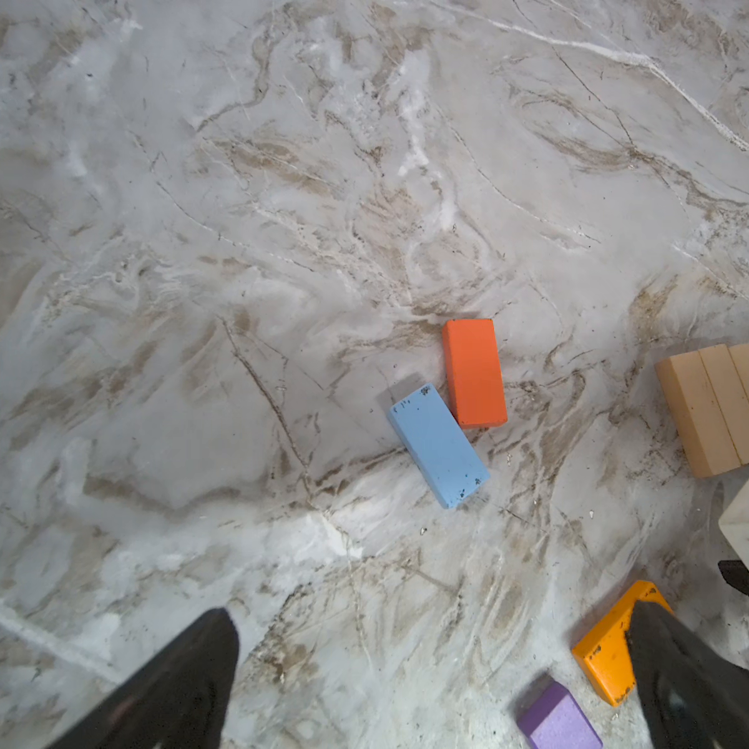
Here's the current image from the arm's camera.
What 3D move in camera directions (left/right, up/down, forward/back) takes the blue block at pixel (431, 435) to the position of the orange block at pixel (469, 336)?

Right: 0.022m / up: 0.053m / forward: 0.019m.

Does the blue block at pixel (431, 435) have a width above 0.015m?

Yes.

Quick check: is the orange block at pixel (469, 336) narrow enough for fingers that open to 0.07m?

Yes.

